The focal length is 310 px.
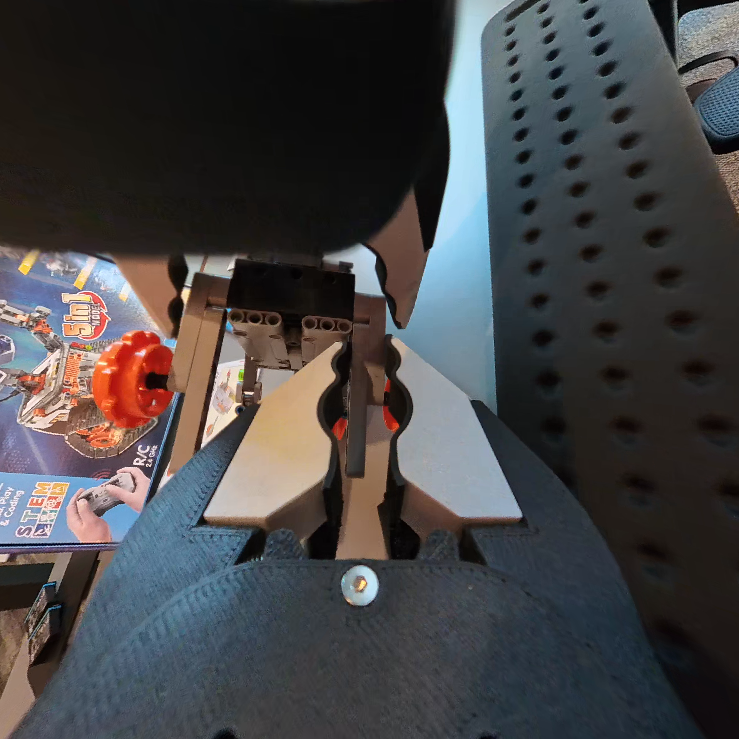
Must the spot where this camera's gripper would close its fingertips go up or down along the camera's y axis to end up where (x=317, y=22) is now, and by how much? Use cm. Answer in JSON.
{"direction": "up", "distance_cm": 1.9}

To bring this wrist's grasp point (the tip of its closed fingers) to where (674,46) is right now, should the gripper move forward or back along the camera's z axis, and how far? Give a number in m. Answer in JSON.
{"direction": "forward", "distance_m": 0.627}

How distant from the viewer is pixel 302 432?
0.277 feet

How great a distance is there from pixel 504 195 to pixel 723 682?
0.226 meters

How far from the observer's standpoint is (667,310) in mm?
127

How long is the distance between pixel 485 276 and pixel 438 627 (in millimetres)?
202

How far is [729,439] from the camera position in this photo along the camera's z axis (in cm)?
10.4

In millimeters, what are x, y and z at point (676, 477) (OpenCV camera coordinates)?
(107, 38, 108)

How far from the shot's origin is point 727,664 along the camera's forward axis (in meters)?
0.089

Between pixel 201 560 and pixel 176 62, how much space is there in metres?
0.071

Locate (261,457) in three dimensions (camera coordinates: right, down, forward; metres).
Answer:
(-0.027, 0.022, 0.077)

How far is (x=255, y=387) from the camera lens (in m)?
0.208

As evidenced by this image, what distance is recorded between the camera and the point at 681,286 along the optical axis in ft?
0.416

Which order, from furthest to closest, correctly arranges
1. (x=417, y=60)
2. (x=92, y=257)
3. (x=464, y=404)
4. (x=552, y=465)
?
1. (x=92, y=257)
2. (x=552, y=465)
3. (x=464, y=404)
4. (x=417, y=60)

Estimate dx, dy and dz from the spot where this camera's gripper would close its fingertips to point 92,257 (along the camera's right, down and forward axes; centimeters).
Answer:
(-33.8, -12.2, 22.6)

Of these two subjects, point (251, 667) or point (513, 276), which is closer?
point (251, 667)

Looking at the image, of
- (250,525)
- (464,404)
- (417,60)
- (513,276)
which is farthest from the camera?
(513,276)

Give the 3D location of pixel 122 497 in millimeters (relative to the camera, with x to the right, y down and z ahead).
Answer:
(-258, 134, 324)

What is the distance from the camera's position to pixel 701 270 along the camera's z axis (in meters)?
0.125

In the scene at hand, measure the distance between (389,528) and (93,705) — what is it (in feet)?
0.520

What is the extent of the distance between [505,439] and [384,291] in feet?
0.302

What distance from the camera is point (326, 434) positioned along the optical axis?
0.083 m

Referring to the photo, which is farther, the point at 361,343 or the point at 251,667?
the point at 361,343

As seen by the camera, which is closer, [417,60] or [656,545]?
[417,60]

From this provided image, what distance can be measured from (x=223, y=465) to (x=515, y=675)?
67 millimetres

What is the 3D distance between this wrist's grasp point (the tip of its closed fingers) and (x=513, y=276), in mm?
91

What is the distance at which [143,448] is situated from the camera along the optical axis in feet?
1.135
